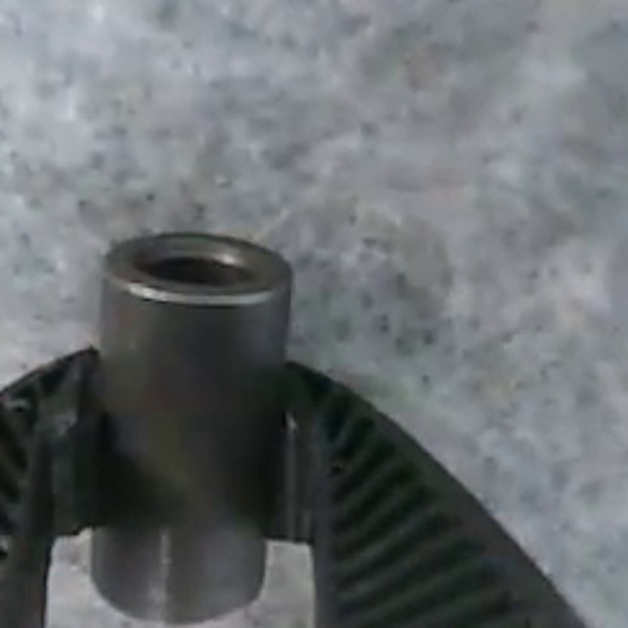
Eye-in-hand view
[request] Give me the width of the dark sleeve, please.
[reply] 18 mm
[request] Looking at this photo, what's the depth of the dark sleeve?
(A) 106 mm
(B) 55 mm
(C) 205 mm
(D) 28 mm
[reply] (A) 106 mm
[request] Before I go further, how long is the dark sleeve?
(A) 39 mm
(B) 18 mm
[reply] (A) 39 mm
